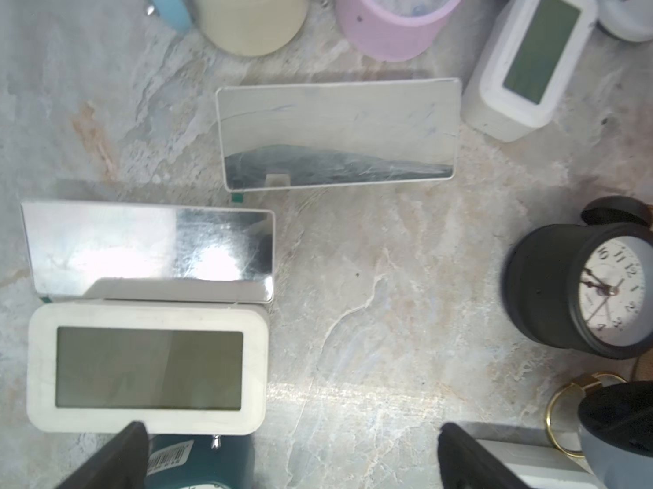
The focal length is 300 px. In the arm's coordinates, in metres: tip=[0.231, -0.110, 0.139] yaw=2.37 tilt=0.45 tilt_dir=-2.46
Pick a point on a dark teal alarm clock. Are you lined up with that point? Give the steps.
Dark teal alarm clock: at (197, 484)
Going straight down, the gripper lands at: (289, 334)
Error right in the picture ≈ -0.053 m
Error up in the picture ≈ -0.067 m
Picture right, in the arm's axes = (cos(yaw), sin(yaw)) = (cos(2.37), sin(2.37)) = (-0.717, 0.697)
Picture up, in the arm's axes = (-sin(yaw), cos(yaw)) = (-0.697, -0.717)
Move = error right * picture right + error up * picture up = -0.053 * (-0.717, 0.697) + (-0.067) * (-0.697, -0.717) = (0.085, 0.011) m
Target = tip + move = (0.231, -0.110) + (0.085, 0.011) = (0.316, -0.099) m
Length of the move = sqrt(0.085^2 + 0.011^2) = 0.086 m
Lined up (within 0.02 m)? 0.086 >= 0.02, so no
